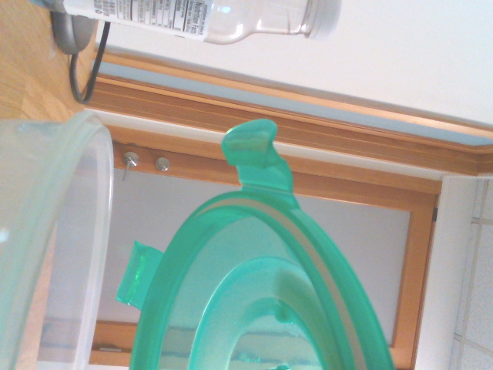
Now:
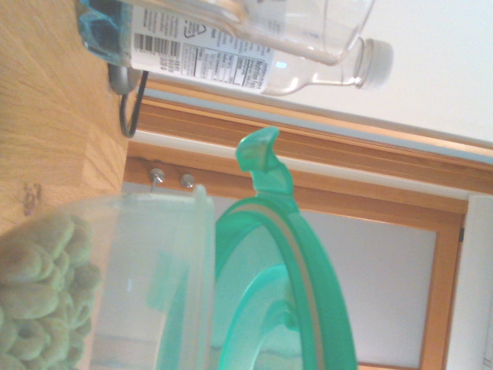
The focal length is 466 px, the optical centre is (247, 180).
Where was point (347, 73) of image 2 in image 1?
[293, 20]
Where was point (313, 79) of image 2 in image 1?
[258, 26]
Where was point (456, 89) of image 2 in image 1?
[423, 62]
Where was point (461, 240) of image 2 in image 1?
[434, 220]
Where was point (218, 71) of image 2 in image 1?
[156, 13]
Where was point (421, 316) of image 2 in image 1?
[396, 295]
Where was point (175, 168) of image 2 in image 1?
[149, 151]
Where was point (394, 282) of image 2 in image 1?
[369, 262]
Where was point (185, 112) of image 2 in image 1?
[158, 94]
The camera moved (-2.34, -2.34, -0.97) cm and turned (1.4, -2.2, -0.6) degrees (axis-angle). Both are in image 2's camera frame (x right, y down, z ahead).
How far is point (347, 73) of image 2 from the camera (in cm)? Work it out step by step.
Match in image 1: (293, 20)
Lens distortion: small
Corrected for the turn = (293, 20) rotated by (-1.4, 2.2, 0.6) degrees = (312, 33)
Disparity in y = 33 − 73 = -40 px
Pixels from centre = 33 − 180 = -147 px
Depth = (focal length × move down − pixels from centre × move ahead) / disparity = (466 × (-2.34) − (-147) × (-0.97)) / (-40) = (-1090.44 − 142.59) / (-40) = -1233.03 / (-40) = 30.8 cm
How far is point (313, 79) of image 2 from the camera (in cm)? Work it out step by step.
Match in image 1: (258, 26)
Lens distortion: small
Corrected for the turn = (258, 26) rotated by (-1.4, 2.2, 0.6) degrees = (277, 38)
Disparity in y = 38 − 79 = -41 px
Pixels from centre = 38 − 180 = -142 px
Depth = (focal length × move down − pixels from centre × move ahead) / disparity = (466 × (-2.34) − (-142) × (-0.97)) / (-41) = (-1090.44 − 137.74) / (-41) = -1228.18 / (-41) = 30.0 cm
